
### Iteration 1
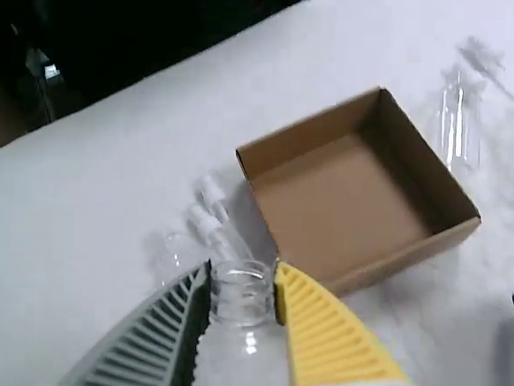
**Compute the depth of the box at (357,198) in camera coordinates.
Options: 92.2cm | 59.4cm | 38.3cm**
38.3cm


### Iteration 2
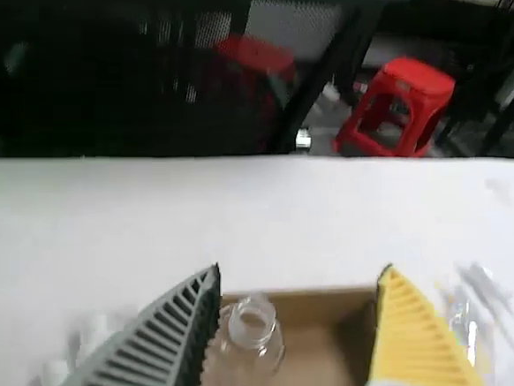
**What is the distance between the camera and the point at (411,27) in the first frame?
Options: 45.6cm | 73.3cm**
45.6cm


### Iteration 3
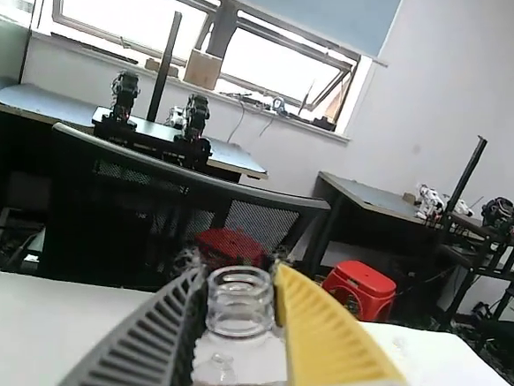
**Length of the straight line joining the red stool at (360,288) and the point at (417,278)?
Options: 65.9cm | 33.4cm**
65.9cm


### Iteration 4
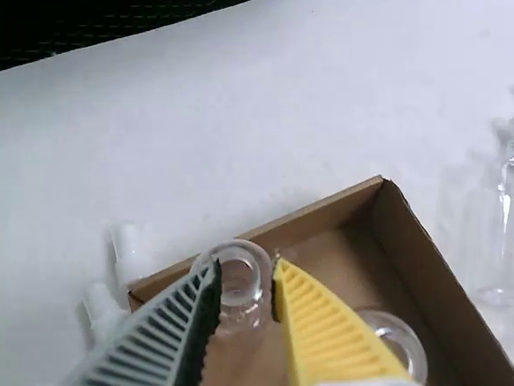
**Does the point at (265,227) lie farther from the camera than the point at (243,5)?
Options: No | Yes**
No

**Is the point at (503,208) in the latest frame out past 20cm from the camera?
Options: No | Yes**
Yes


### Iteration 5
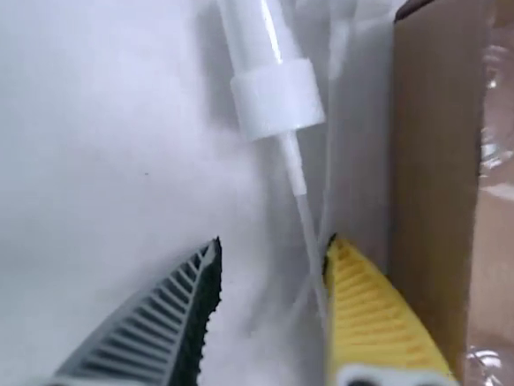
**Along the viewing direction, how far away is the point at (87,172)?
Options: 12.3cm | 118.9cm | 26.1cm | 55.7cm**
12.3cm

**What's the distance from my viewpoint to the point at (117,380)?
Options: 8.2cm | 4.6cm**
8.2cm


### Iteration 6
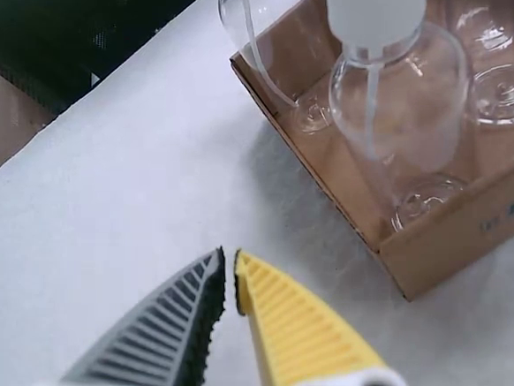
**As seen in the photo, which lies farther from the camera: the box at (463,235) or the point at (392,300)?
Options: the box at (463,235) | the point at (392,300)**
the point at (392,300)

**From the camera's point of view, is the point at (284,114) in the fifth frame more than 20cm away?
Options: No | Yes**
No

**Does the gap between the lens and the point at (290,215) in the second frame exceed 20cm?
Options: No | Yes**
Yes

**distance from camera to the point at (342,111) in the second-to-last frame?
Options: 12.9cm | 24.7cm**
12.9cm

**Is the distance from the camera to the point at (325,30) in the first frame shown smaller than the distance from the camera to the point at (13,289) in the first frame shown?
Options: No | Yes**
No

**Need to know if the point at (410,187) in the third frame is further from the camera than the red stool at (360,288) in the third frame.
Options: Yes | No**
Yes

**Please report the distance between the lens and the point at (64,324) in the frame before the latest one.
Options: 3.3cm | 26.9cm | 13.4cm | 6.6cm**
13.4cm

